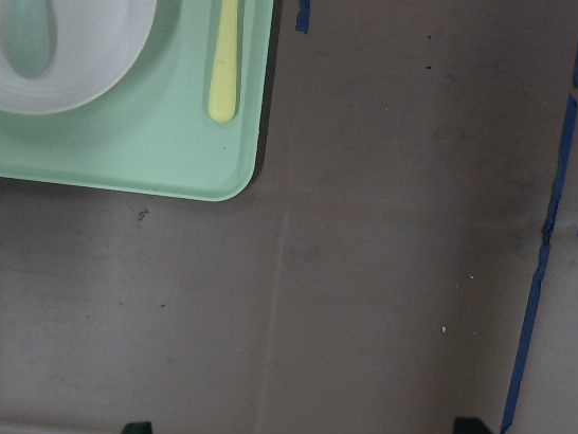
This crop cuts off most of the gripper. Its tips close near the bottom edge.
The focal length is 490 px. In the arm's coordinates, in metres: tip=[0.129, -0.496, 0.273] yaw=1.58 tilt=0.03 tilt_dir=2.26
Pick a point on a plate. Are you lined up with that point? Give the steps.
Plate: pixel (104, 74)
Going straight down, the gripper lands at: (271, 290)
Gap right in the image ≈ -0.134 m
Gap up in the image ≈ 0.185 m
Image right, in the arm's axes = (cos(yaw), sin(yaw)) = (cos(1.58), sin(1.58)) = (-0.009, 1.000)
Image up, in the arm's axes = (-sin(yaw), cos(yaw)) = (-1.000, -0.009)
Move = gap right × image right + gap up × image up = -0.134 × (-0.009, 1.000) + 0.185 × (-1.000, -0.009) = (-0.184, -0.136) m
New position = tip + move = (0.129, -0.496) + (-0.184, -0.136) = (-0.055, -0.632) m
Length of the move = √((-0.184)² + (-0.136)²) = 0.229 m
Lined up (within 0.02 m)? 0.229 ≥ 0.02, so no
